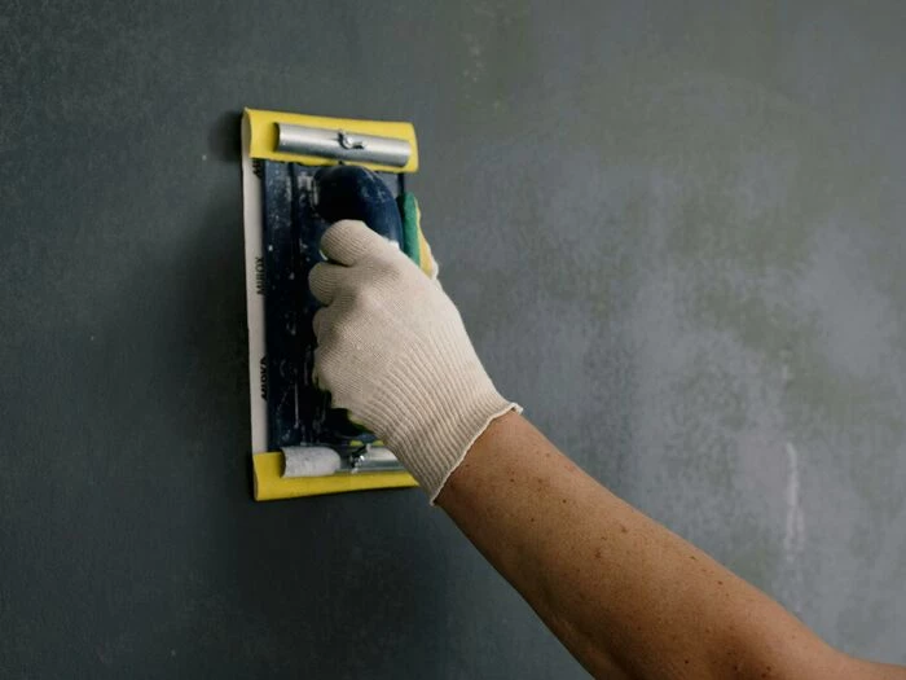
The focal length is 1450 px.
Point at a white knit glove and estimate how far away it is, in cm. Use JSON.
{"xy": [397, 355], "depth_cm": 81.5}
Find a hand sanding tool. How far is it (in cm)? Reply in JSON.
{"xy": [281, 295], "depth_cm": 88.5}
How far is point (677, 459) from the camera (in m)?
1.04
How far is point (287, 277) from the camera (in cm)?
88.7
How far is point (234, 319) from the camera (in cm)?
88.2
